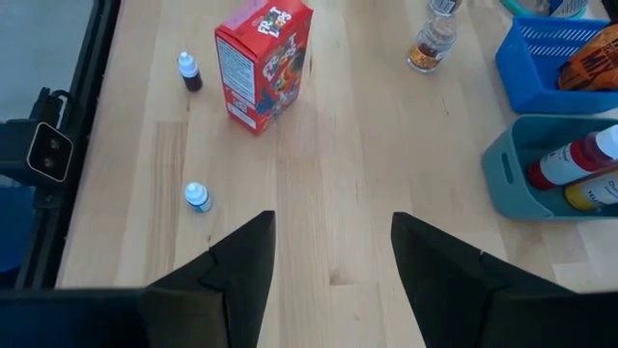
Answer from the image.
Q: does the gripper need to shift right to line up with the red-lidded jar
A: yes
Q: Determine whether the red carton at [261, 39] is within 0.1 meters of the end-effector fingertips.
A: no
Q: How much reach is still needed along the approach axis to get level with the red-lidded jar (meters)? A rough figure will do. Leave out the unit.
A: 0.18
Q: Is the yellow-orange bottle at [591, 194] sitting left or right of the fingertips?
A: right
Q: Is the yellow-orange bottle at [591, 194] beyond where the jaws end up after a 0.1 meters advance along their pointing direction?
A: yes
